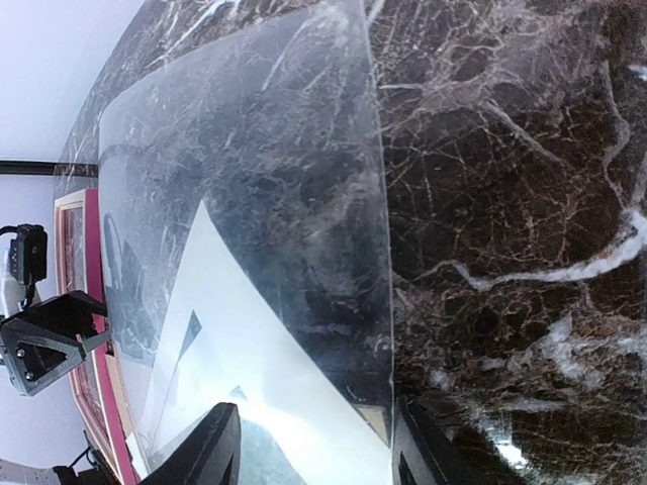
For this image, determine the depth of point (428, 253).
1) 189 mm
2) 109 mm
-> 2
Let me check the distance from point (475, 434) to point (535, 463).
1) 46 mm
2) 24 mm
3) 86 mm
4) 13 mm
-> 2
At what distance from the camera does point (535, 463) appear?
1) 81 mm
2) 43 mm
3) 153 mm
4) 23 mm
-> 1
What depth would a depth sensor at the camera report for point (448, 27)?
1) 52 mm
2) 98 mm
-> 2
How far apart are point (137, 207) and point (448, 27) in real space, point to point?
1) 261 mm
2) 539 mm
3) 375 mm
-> 1
